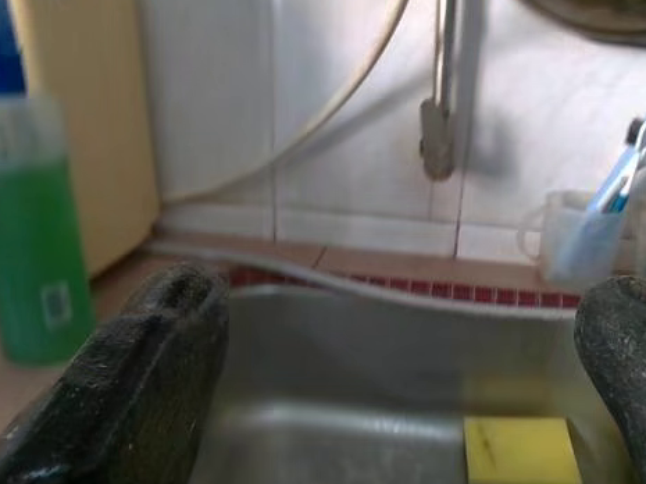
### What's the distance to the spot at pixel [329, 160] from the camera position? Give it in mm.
546 mm

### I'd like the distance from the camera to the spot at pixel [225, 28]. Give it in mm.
524 mm

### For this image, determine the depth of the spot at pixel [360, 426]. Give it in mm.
527 mm

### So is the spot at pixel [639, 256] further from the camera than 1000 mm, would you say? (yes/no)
No

